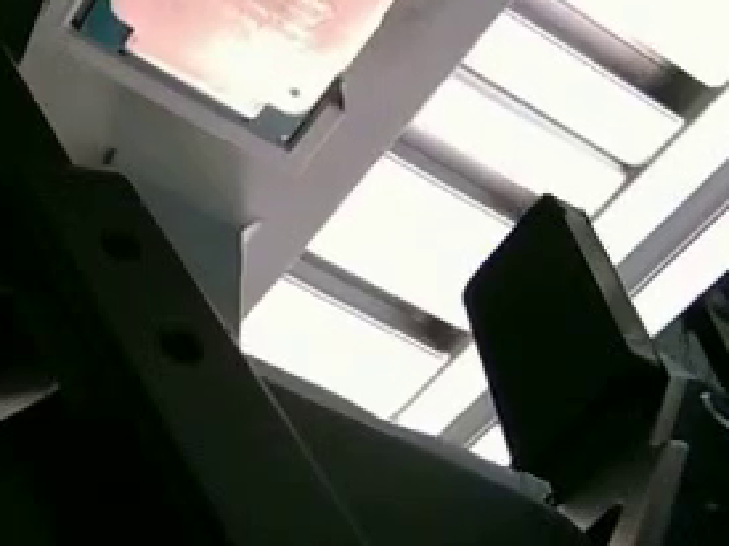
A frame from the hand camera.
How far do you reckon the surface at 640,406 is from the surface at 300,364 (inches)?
5.7 in

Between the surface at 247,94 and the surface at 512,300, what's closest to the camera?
the surface at 512,300

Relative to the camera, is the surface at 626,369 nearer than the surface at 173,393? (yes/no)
no

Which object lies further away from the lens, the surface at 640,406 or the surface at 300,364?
the surface at 300,364

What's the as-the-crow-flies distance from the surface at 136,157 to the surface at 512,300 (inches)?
3.9 in

